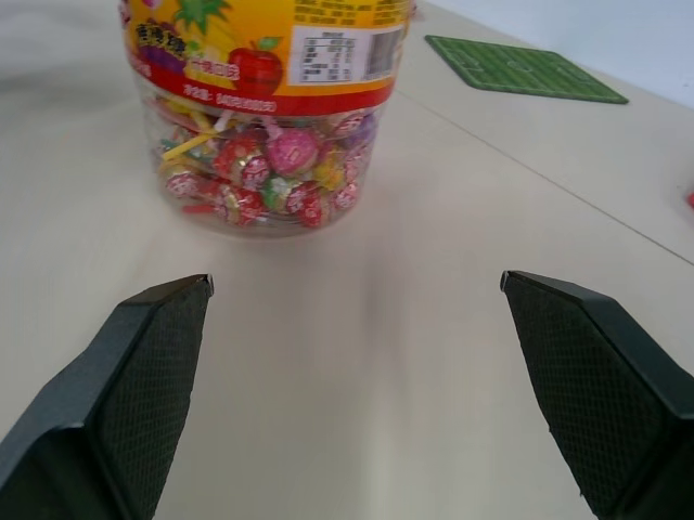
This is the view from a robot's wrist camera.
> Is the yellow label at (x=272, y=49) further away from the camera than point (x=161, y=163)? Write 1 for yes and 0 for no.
0
